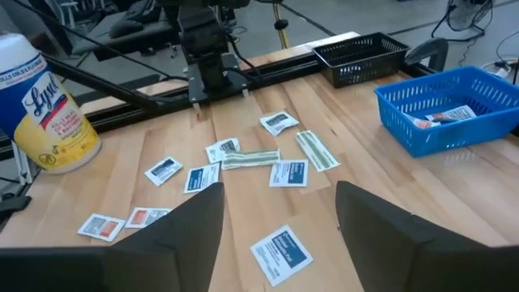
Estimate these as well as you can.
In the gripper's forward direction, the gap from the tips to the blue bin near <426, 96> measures 304 mm.
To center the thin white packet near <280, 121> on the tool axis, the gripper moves 29 mm to the right and 63 mm down.
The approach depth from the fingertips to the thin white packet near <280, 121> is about 351 mm.
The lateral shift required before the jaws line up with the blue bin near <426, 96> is 246 mm to the right.
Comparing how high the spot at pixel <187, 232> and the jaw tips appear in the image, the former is lower.
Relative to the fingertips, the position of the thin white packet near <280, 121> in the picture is higher.
